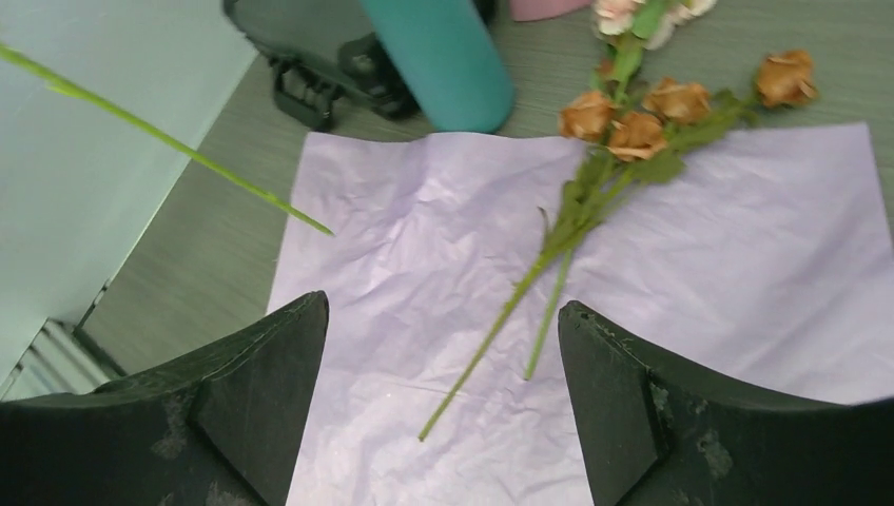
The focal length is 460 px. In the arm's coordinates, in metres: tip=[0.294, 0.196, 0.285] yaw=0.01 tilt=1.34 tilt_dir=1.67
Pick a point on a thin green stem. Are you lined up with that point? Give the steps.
Thin green stem: at (569, 253)
Going straight down, the gripper lands at: (566, 403)
Offset right in the picture ≈ 0.018 m
Offset up in the picture ≈ 0.129 m
Picture right, in the arm's axes = (cos(yaw), sin(yaw)) = (cos(0.01), sin(0.01)) = (1.000, 0.010)
Picture up, in the arm's axes = (-sin(yaw), cos(yaw)) = (-0.010, 1.000)
Move = offset right × picture right + offset up × picture up = 0.018 × (1.000, 0.010) + 0.129 × (-0.010, 1.000) = (0.017, 0.129) m
New position = tip + move = (0.294, 0.196) + (0.017, 0.129) = (0.311, 0.325) m
Length of the move = √(0.017² + 0.129²) = 0.130 m
Lined up (within 0.02 m)? 0.130 ≥ 0.02, so no
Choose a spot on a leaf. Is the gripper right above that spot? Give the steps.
Leaf: at (653, 171)
Going straight down, the gripper lands at: (566, 403)
Offset right in the picture ≈ 0.098 m
Offset up in the picture ≈ 0.185 m
Picture right, in the arm's axes = (cos(yaw), sin(yaw)) = (cos(0.01), sin(0.01)) = (1.000, 0.010)
Picture up, in the arm's axes = (-sin(yaw), cos(yaw)) = (-0.010, 1.000)
Move = offset right × picture right + offset up × picture up = 0.098 × (1.000, 0.010) + 0.185 × (-0.010, 1.000) = (0.096, 0.186) m
New position = tip + move = (0.294, 0.196) + (0.096, 0.186) = (0.390, 0.382) m
Length of the move = √(0.096² + 0.186²) = 0.209 m
Lined up (within 0.02 m)? 0.209 ≥ 0.02, so no
